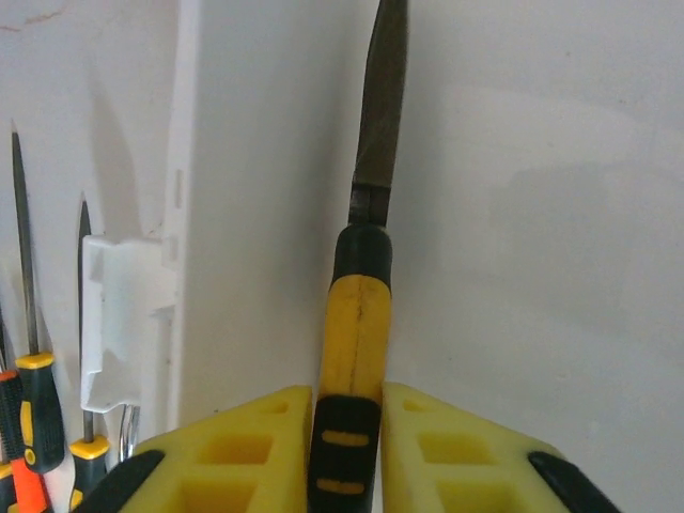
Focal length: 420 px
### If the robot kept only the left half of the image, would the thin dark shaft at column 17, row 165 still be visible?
Yes.

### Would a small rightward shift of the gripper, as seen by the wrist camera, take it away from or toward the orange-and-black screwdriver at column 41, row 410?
Away from.

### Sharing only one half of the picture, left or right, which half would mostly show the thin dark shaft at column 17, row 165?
Left.

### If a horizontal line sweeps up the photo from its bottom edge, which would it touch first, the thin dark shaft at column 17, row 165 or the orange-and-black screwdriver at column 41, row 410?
The orange-and-black screwdriver.

